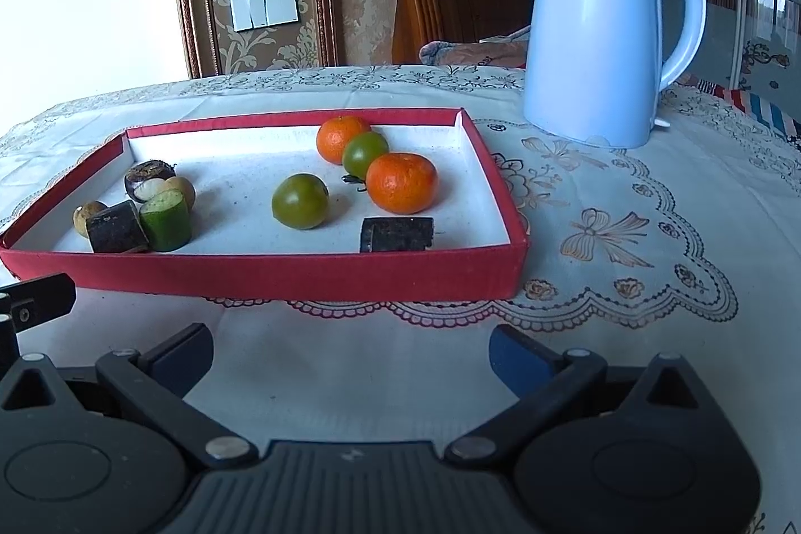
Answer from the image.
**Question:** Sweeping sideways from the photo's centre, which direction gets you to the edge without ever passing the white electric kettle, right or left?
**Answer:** Left.

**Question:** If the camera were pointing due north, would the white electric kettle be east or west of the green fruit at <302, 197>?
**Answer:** East.

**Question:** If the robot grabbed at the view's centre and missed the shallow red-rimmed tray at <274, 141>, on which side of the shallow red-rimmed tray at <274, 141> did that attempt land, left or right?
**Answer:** Right.

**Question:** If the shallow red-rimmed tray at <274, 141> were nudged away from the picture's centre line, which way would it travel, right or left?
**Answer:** Left.

